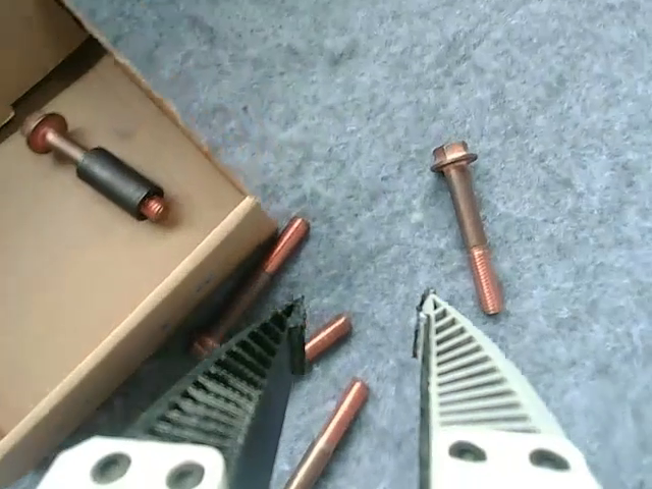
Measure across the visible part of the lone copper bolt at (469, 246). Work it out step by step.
Actual size ≈ 7.3 cm
Opposite edges: (450, 144), (482, 310)
Size in pixels = √((482 − 450)² + (310 − 144)²) = 169 px
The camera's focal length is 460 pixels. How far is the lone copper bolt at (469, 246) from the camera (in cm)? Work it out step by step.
Depth = focal length × actual size ÷ size in pixels = 460 × 7.3 ÷ 169 = 19.9 cm
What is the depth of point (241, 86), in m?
0.22
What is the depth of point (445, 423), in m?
0.09
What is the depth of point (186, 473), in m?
0.07
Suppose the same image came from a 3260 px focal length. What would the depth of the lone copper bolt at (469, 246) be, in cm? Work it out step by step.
Depth = focal length × actual size ÷ size in pixels = 3260 × 7.3 ÷ 169 = 140.8 cm
